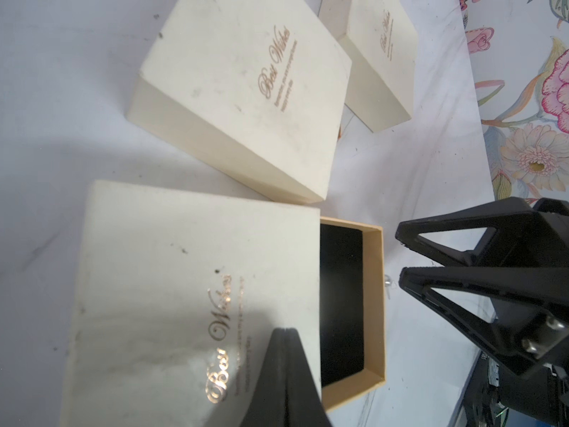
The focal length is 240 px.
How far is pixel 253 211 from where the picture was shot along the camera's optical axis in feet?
0.31

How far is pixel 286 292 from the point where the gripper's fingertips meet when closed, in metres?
0.02

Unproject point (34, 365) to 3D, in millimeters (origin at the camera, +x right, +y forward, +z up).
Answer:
(-83, 80, -47)

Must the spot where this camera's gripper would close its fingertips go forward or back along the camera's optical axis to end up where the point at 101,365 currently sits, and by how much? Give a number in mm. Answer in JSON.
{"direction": "back", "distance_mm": 34}

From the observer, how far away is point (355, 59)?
0.16m

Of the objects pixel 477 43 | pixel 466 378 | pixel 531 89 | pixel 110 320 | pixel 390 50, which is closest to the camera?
pixel 110 320

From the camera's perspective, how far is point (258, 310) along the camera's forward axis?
0.09m

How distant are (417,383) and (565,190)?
534 mm

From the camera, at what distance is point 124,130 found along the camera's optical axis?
0.10 m

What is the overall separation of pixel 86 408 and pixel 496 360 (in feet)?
0.63

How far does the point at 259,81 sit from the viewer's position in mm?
103

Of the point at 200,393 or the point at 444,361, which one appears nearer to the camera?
the point at 200,393

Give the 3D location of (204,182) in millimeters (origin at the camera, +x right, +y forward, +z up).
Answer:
(-41, 121, 15)

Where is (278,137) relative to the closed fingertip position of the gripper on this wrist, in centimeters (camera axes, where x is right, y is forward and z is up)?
(-0.3, 1.0, 8.1)

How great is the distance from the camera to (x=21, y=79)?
0.273ft

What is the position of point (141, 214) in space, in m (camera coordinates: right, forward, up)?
(-0.042, 0.071, 0.000)

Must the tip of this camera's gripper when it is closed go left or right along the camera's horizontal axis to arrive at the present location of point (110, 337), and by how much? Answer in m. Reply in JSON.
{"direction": "left", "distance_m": 0.047}

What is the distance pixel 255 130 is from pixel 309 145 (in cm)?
3.1

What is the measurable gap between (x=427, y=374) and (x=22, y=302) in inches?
12.68

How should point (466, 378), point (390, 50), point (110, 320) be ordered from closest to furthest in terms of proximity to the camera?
point (110, 320)
point (390, 50)
point (466, 378)

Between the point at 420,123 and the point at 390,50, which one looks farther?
the point at 420,123

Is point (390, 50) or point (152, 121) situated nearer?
point (152, 121)

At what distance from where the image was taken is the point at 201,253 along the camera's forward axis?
0.08 m

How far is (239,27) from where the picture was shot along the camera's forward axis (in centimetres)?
9.9

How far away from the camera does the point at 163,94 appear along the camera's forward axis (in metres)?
0.08

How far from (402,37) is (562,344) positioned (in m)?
0.22

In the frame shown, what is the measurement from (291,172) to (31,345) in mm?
109
